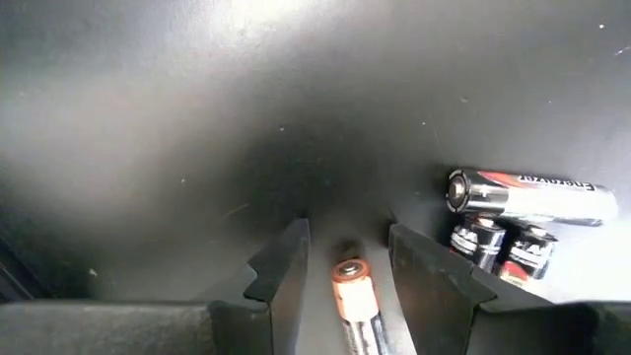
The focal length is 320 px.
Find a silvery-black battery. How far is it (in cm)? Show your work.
Position in the image: (528, 197)
Endpoints: (530, 220), (535, 177)
Size in the image = √((535 - 530)² + (220 - 177)²) = 43 px
Actual size ≈ 1.3 cm
Depth = focal length × actual size / size in the image = 320 × 1.3 / 43 = 9.7 cm
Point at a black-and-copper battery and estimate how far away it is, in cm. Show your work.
Position in the image: (353, 290)
Endpoints: (339, 314), (377, 304)
Size in the image = √((377 - 339)² + (314 - 304)²) = 39 px
Actual size ≈ 1.3 cm
Depth = focal length × actual size / size in the image = 320 × 1.3 / 39 = 10.7 cm
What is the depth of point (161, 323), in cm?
3.5
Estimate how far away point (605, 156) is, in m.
0.097
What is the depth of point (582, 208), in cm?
9.7
